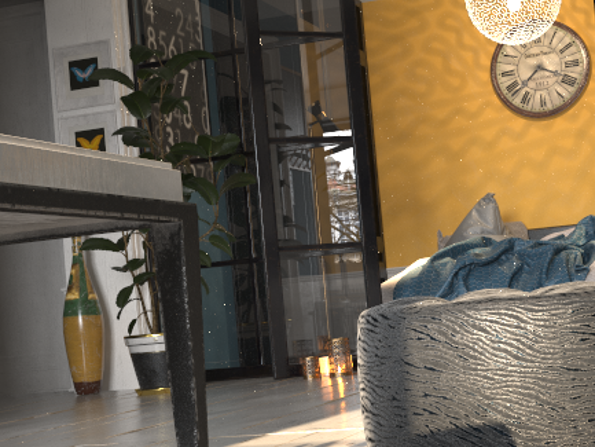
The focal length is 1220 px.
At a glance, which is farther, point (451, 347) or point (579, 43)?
point (579, 43)

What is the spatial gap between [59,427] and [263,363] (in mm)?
2186

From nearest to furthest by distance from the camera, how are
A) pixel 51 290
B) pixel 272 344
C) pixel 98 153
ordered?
pixel 98 153 → pixel 272 344 → pixel 51 290

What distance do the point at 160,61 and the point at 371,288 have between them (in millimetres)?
1596

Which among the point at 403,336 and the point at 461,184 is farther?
the point at 461,184

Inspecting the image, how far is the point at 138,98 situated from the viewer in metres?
6.21

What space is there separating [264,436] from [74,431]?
1.09m

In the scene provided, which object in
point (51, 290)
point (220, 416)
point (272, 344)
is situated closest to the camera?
point (220, 416)

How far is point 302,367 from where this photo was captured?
6.03 metres

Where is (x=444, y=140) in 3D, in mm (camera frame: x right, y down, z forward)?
(1096, -614, 9007)

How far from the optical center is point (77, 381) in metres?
6.52

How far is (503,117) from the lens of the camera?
348 inches

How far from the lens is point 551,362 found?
2.08 m

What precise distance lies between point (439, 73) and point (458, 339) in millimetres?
7069

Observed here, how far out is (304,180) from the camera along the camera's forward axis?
20.5 feet

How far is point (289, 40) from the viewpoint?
20.7ft

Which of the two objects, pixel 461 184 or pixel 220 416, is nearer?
pixel 220 416

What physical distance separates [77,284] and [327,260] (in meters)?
1.36

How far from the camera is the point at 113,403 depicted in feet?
18.4

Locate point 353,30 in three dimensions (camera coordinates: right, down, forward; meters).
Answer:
(0.30, -1.02, 6.45)

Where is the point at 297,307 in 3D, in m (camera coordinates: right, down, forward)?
(0.00, 0.43, 6.17)

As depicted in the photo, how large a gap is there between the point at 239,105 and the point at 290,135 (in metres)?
0.56

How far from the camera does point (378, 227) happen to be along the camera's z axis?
9.05 m
